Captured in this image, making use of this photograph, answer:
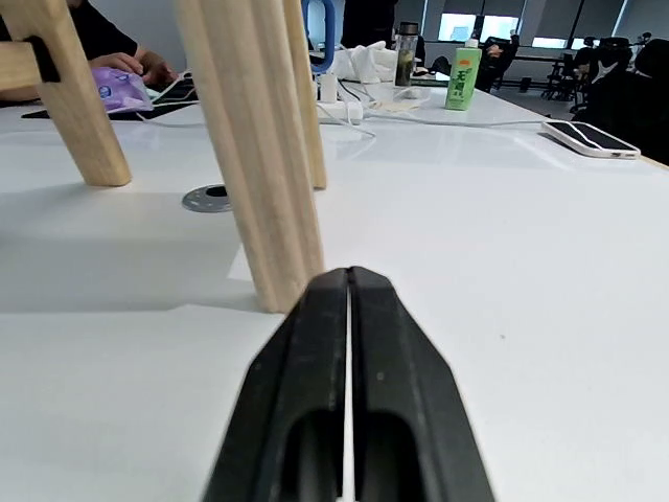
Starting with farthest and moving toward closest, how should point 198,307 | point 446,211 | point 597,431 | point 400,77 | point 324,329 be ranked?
point 400,77, point 446,211, point 198,307, point 597,431, point 324,329

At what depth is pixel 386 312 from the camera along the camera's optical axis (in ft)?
0.23

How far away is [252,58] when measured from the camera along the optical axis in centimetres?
11.2

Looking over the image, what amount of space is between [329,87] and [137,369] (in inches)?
23.58

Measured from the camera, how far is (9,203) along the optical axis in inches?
10.57

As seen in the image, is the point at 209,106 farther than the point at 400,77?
No

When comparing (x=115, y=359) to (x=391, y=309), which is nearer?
(x=391, y=309)

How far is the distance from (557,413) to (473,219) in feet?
0.58

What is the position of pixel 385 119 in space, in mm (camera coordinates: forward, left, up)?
(651, -94, 300)

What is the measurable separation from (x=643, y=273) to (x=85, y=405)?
1.028 ft

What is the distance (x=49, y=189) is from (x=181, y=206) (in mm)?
139

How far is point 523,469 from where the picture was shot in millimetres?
107

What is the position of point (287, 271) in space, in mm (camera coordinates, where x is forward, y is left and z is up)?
(158, 26, -2)

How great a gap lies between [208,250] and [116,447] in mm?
131

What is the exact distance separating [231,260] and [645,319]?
0.790 feet

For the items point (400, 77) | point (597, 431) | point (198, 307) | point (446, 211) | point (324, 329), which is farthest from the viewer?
point (400, 77)

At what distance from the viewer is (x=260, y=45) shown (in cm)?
11.1

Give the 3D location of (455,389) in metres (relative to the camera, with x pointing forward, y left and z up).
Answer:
(0.060, -0.022, -0.023)

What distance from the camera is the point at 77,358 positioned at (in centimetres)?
13.7

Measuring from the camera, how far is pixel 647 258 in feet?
0.73

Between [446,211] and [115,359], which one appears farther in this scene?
[446,211]

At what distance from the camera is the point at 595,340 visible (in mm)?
157

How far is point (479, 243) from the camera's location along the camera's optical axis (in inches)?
9.26
